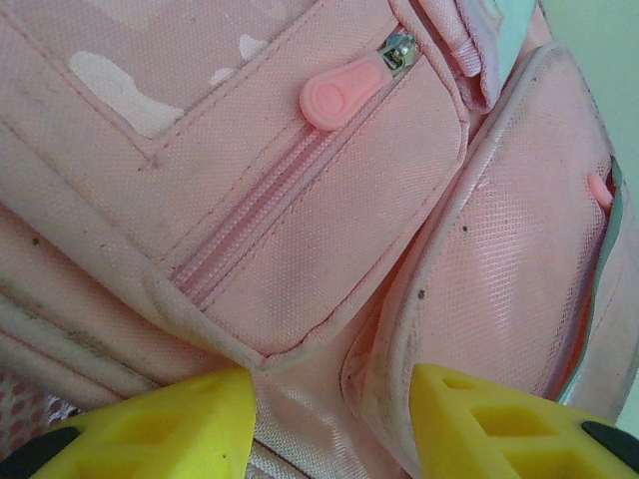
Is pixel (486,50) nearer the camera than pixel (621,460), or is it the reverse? pixel (621,460)
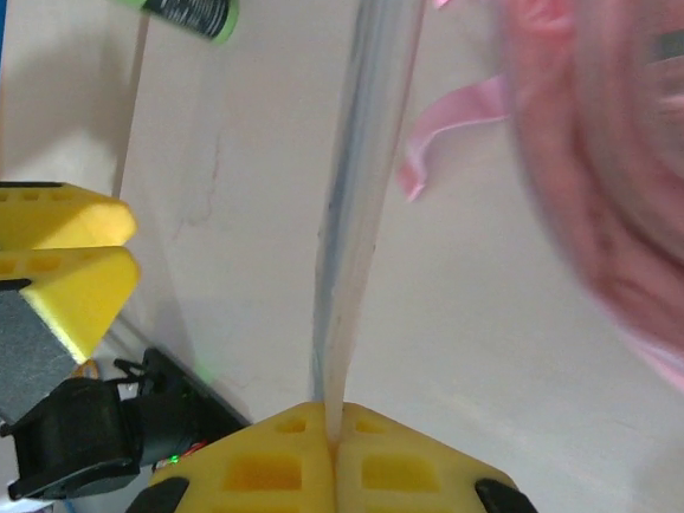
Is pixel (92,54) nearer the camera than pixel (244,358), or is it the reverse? pixel (244,358)
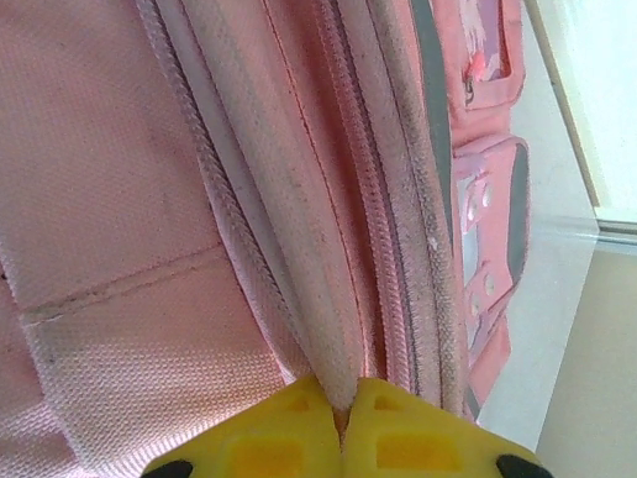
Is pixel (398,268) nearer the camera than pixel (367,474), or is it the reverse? pixel (367,474)
